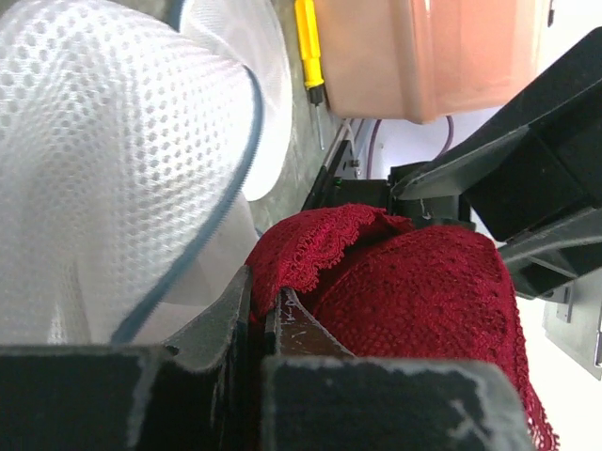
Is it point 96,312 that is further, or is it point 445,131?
point 445,131

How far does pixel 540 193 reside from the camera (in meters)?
0.221

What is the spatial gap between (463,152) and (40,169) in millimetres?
170

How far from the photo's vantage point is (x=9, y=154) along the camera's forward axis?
10.2cm

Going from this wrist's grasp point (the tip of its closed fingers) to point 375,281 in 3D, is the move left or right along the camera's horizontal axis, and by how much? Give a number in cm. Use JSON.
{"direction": "right", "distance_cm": 3.8}

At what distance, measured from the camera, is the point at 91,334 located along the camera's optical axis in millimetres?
132

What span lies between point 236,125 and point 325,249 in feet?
0.183

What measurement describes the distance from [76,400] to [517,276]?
22.6 centimetres

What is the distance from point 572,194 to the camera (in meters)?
0.211

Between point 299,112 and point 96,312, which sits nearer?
point 96,312

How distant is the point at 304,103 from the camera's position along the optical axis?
1.367ft

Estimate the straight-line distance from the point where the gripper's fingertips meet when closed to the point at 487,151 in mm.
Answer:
124

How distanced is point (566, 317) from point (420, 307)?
0.820 m

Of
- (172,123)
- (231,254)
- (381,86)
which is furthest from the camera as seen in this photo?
(381,86)

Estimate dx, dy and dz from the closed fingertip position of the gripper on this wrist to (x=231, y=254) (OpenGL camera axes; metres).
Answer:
(-0.026, 0.002, -0.081)

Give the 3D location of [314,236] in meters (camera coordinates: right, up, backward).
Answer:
(0.004, -0.003, -0.129)

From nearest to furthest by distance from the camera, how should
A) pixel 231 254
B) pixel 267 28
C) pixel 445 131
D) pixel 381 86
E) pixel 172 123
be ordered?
1. pixel 172 123
2. pixel 231 254
3. pixel 267 28
4. pixel 381 86
5. pixel 445 131

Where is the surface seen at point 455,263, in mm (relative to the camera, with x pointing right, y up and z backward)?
(51, -13, -136)

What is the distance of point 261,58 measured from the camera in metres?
0.297

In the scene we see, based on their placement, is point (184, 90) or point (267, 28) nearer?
point (184, 90)

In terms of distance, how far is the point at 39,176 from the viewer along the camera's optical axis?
11.0 centimetres

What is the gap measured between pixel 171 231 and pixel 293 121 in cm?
28.1

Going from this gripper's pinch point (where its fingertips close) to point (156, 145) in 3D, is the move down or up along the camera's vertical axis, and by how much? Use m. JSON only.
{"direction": "up", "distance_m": 0.043}

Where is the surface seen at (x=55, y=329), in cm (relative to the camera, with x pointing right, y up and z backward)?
(-7.7, -3.2, -12.2)

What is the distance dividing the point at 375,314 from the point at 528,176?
14.7cm

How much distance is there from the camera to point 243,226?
235 millimetres

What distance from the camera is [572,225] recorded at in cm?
17.8
